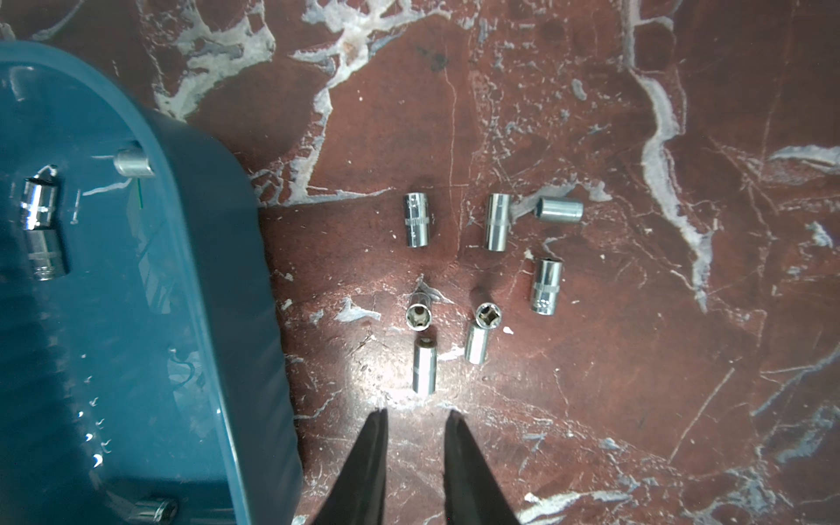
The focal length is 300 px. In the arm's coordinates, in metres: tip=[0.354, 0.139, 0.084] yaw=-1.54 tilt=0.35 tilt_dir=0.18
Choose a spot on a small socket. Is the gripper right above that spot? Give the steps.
Small socket: at (418, 314)
Where the gripper would land: (421, 346)
Offset right in the image ≈ -0.001 m
Offset up in the image ≈ 0.017 m
Image right, in the arm's axes = (cos(yaw), sin(yaw)) = (cos(-1.54), sin(-1.54)) = (0.031, -1.000)
Image up, in the arm's axes = (-sin(yaw), cos(yaw)) = (1.000, 0.031)
Move = offset right * image right + offset up * image up = -0.001 * (0.031, -1.000) + 0.017 * (1.000, 0.031) = (0.017, 0.002) m
Goal = tip + move = (0.354, 0.139) + (0.017, 0.002) = (0.371, 0.141) m
Length of the move = sqrt(0.017^2 + 0.002^2) = 0.017 m
Lined up (within 0.02 m)? 0.017 < 0.02, so yes
